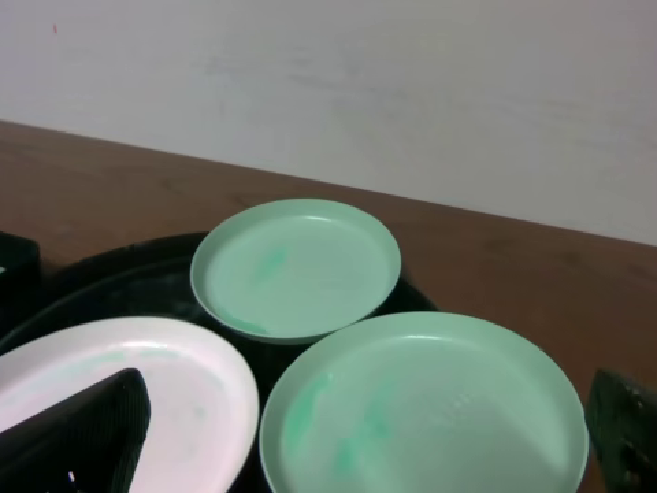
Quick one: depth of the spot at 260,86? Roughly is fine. Somewhere near 62 centimeters.
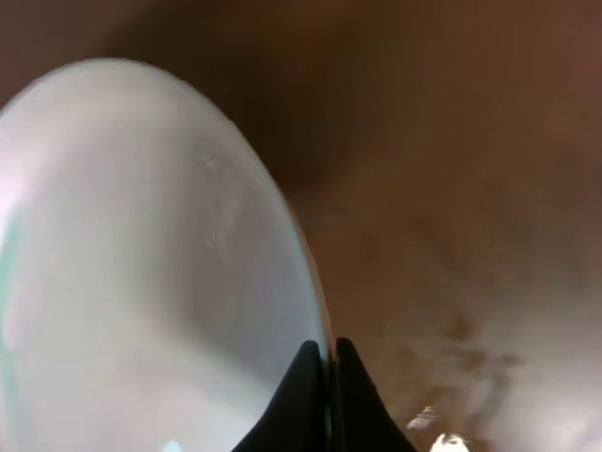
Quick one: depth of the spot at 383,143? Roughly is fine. Somewhere near 21 centimeters.
